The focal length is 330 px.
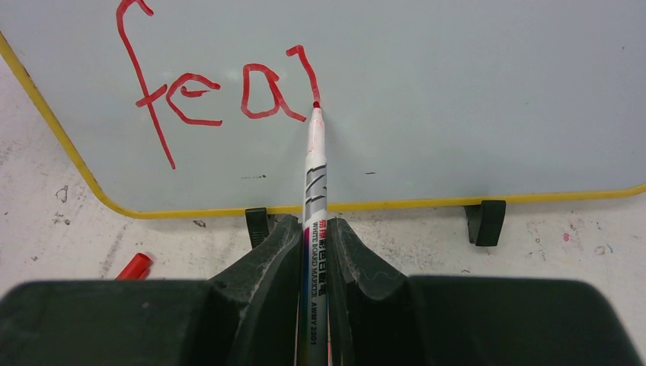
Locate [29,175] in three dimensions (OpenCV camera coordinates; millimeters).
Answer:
(-243, -6, 272)

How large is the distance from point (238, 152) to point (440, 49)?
0.390ft

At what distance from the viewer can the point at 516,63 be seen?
0.15 meters

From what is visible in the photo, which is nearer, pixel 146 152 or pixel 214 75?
pixel 214 75

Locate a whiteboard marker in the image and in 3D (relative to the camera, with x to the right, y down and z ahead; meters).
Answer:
(314,163), at (-0.003, -0.008, 0.146)

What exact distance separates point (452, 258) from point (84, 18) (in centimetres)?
24.5

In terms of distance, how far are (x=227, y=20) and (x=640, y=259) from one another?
0.28m

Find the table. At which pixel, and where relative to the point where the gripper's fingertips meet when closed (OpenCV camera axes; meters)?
[564,252], offset (0.162, 0.027, 0.062)

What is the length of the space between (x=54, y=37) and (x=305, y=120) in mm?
130

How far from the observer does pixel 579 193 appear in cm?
19.2

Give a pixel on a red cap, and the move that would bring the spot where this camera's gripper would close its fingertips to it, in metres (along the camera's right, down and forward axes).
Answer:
(135,265), offset (-0.128, 0.041, 0.083)

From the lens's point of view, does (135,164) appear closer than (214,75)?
No

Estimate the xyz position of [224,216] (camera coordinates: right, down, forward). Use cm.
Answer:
(-7.1, 2.5, 24.4)

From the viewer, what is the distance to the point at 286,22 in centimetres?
14.9

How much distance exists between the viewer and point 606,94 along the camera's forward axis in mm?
156

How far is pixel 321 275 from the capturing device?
0.11 meters

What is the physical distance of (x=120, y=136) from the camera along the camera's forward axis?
0.626 feet

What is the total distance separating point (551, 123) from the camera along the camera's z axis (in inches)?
6.58

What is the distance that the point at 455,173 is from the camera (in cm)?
18.9

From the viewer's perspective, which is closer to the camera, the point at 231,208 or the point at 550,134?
the point at 550,134
